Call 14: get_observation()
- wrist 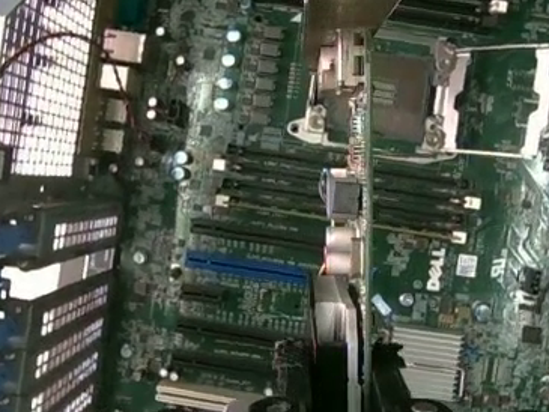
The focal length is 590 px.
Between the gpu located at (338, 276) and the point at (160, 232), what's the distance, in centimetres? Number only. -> 22.8
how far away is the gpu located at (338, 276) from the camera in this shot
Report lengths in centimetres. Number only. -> 15.8
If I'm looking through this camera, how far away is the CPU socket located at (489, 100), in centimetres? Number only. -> 34.7
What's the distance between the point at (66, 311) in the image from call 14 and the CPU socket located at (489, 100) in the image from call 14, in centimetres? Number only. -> 26.4
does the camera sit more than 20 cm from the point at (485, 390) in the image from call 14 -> yes
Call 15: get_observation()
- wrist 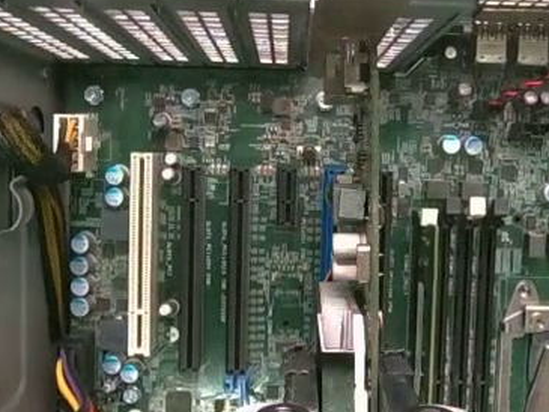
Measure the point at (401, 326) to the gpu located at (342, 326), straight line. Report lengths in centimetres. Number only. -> 12.6
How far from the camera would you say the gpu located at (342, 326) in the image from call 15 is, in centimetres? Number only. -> 14.5
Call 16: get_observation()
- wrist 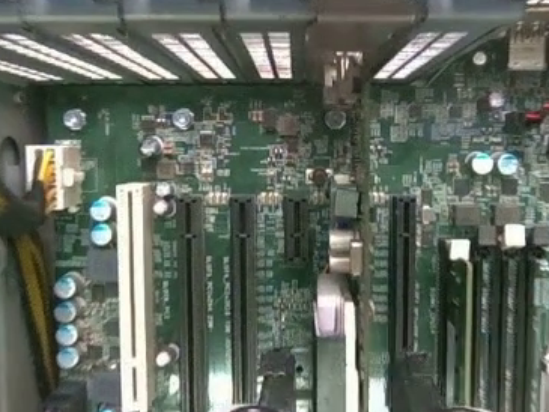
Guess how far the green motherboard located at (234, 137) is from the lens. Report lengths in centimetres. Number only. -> 22.9
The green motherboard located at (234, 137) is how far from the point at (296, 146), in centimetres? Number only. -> 2.5
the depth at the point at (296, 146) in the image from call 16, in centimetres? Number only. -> 22.8
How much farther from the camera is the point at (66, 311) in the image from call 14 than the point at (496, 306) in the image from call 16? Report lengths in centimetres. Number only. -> 7.7
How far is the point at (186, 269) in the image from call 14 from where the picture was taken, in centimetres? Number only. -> 36.7
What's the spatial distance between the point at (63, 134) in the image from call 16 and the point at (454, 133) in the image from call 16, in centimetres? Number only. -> 15.1
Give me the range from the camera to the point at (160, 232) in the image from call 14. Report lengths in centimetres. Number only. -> 36.8
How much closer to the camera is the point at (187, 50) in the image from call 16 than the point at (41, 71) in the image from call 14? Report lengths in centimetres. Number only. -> 12.4
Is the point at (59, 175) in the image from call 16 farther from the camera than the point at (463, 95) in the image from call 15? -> no
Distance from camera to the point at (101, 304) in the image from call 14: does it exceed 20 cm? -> yes
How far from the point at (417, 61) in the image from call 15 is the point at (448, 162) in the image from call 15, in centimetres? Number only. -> 4.7
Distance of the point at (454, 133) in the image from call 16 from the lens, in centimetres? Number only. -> 22.5
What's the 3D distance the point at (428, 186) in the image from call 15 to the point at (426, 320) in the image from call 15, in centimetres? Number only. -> 5.9
